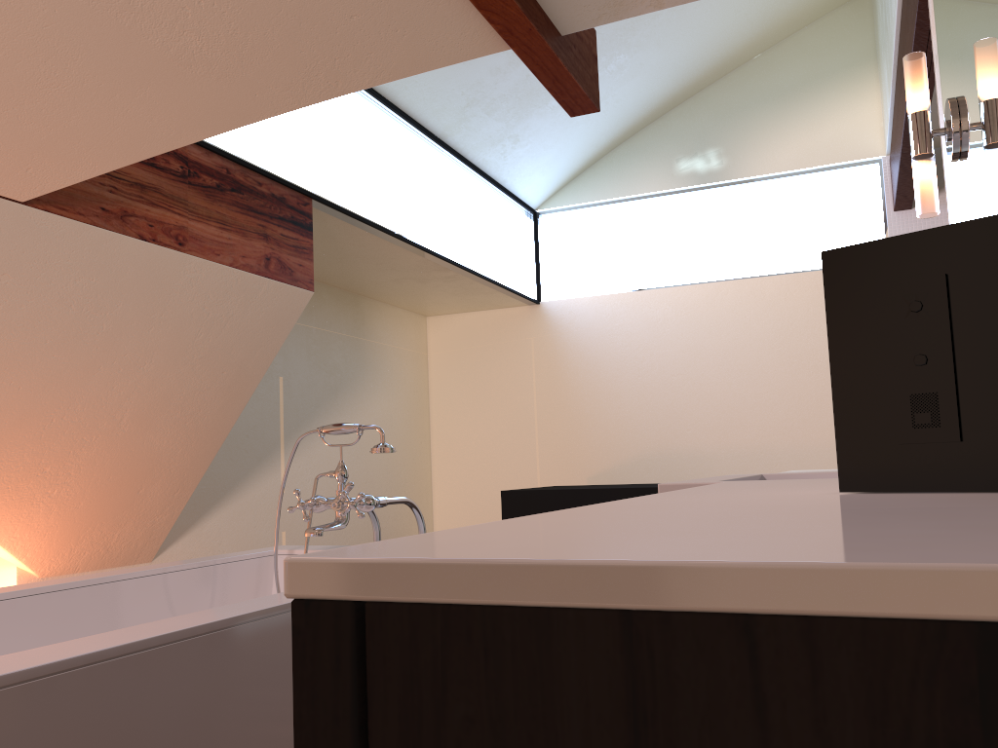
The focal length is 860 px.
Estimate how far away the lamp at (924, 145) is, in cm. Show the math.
Endpoints: (923, 52), (937, 215)
True size ≈ 32.5 cm
Apparent size = √((937 - 923)² + (215 - 52)²) = 164 px
Depth = focal length × true size / apparent size = 860 × 32.5 / 164 = 170.4 cm
